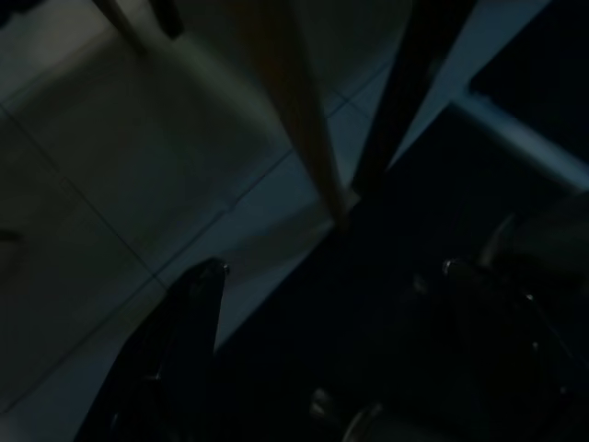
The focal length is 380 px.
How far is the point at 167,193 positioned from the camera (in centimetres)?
79.4

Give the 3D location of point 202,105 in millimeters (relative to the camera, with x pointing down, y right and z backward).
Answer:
(-255, -217, -849)

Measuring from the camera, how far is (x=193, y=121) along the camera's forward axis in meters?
0.838

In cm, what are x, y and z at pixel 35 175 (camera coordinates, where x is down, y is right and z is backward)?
(-9.2, -56.9, -80.7)

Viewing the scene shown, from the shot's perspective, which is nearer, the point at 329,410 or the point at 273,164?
the point at 329,410

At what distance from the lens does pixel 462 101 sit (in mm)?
895

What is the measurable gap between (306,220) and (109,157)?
45.1 centimetres

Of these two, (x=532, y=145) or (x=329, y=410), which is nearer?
(x=329, y=410)

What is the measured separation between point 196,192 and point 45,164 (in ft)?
1.122

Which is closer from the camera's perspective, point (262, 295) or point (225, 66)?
point (262, 295)

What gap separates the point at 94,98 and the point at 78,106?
3.9 cm

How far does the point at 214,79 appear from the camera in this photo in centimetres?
87.5

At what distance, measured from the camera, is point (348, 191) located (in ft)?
2.638

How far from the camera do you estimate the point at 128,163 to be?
81.3 cm

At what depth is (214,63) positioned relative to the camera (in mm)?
895

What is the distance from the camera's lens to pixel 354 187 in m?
0.807

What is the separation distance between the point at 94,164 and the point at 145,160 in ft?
0.371

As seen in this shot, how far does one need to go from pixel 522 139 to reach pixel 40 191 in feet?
3.579

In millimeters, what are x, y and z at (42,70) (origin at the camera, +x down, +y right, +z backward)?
(-342, -593, -867)

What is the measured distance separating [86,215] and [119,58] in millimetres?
384

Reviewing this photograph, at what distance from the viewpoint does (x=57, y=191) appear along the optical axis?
800mm
